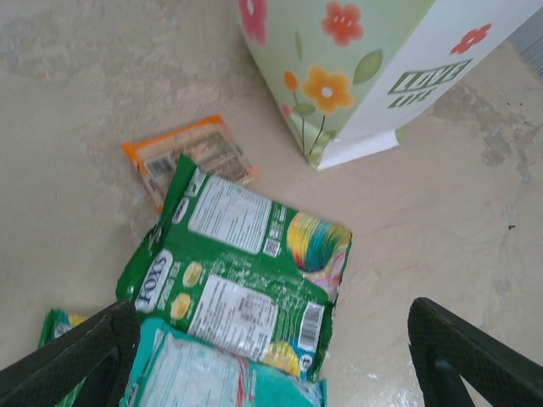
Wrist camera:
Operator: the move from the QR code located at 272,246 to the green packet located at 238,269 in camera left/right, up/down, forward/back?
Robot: left by 26 millimetres / down by 16 millimetres / back by 11 millimetres
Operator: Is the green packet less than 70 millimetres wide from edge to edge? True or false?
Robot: false
